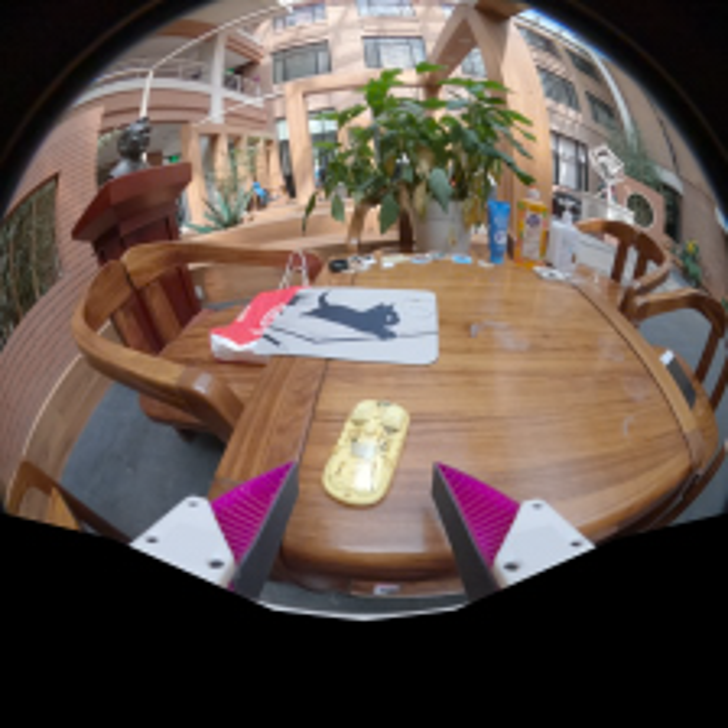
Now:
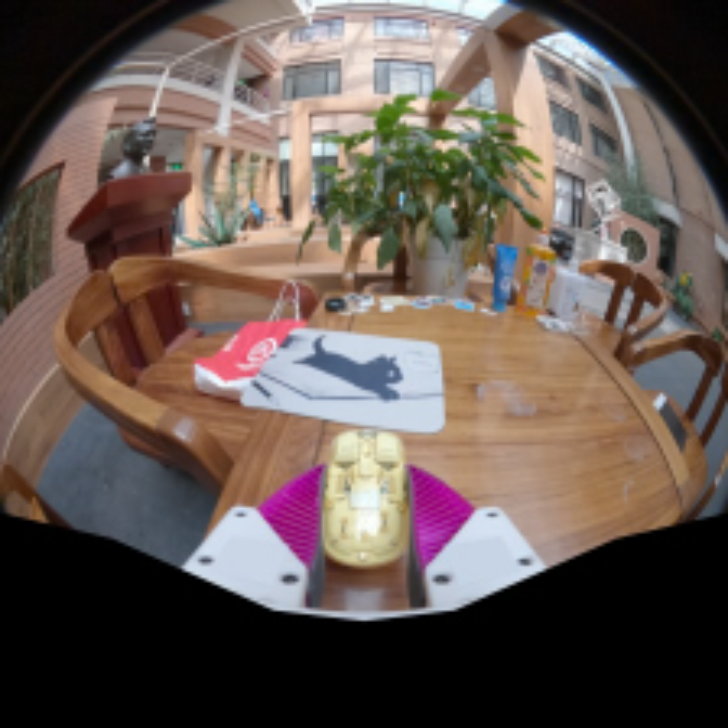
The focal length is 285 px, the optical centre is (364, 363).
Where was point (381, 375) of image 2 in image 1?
[380, 319]
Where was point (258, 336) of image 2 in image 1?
[269, 304]
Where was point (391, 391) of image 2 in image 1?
[389, 332]
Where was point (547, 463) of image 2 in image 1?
[539, 391]
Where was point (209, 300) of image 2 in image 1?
[221, 281]
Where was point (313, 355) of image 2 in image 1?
[318, 308]
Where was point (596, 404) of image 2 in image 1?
[592, 344]
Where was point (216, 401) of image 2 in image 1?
[233, 366]
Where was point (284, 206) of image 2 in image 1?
[287, 184]
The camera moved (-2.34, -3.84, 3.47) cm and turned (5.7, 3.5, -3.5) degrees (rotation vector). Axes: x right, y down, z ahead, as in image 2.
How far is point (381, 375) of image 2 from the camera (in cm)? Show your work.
Same point in image 1: (380, 319)
Lens distortion: small
Corrected for the turn = (380, 319) rotated by (-5.7, -3.5, 3.5) degrees = (364, 348)
Disparity in y = 348 − 375 = -27 px
Pixels from centre = 348 − 363 = -15 px
Depth = (focal length × move down − pixels from centre × move ahead) / disparity = (285 × (-3.84) − (-15) × 3.47) / (-27) = (-1094.4 − (-52.05)) / (-27) = -1042.35 / (-27) = 38.6 cm
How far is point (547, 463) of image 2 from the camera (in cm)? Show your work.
Same point in image 1: (539, 391)
Lens distortion: too large to triangulate
Estimated depth ≈ 25.3 cm
